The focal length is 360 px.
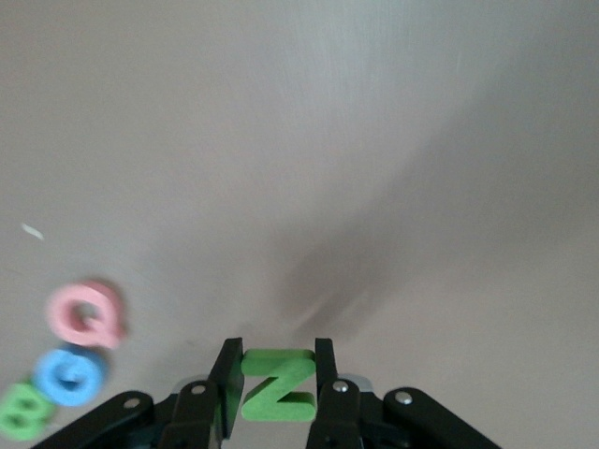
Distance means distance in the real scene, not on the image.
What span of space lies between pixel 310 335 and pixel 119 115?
0.149 metres

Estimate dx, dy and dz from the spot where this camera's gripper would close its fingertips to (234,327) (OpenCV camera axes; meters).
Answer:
(-0.025, -0.005, 0.031)

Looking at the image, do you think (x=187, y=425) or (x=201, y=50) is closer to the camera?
(x=187, y=425)

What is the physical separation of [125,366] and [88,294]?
0.151 ft

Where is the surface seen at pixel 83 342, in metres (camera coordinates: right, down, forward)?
(-0.115, 0.062, 0.189)

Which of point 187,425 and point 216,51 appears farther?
point 216,51

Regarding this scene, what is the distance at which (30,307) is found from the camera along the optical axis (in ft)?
0.630

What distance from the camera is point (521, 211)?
0.187 meters

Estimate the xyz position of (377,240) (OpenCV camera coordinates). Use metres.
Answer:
(0.039, 0.008, 0.188)

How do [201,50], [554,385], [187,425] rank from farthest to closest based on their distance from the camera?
1. [554,385]
2. [201,50]
3. [187,425]

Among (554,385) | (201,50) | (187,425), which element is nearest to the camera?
(187,425)

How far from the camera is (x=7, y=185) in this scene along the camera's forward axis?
18.2cm

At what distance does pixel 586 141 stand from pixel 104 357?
278 millimetres

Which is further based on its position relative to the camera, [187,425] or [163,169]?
[163,169]

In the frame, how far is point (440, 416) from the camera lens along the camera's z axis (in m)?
0.099

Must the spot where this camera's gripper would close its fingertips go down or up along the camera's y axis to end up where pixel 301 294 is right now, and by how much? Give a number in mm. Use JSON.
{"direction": "up", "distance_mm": 24}

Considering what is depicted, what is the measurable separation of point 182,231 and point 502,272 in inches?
6.67

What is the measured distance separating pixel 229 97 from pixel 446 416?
0.159m

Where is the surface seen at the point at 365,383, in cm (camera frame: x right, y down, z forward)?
(3.3, 8.2, 18.9)

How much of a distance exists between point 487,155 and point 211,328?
16.9cm

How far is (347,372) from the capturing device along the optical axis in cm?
19.9

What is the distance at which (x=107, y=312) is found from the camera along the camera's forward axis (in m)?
0.186

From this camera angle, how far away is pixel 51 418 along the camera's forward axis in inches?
7.91

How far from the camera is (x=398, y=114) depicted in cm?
17.9

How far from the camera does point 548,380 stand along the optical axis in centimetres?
20.1

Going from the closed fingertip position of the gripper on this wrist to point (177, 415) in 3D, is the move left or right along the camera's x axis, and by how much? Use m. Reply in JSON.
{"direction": "left", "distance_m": 0.024}

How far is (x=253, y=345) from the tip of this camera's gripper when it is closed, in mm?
37
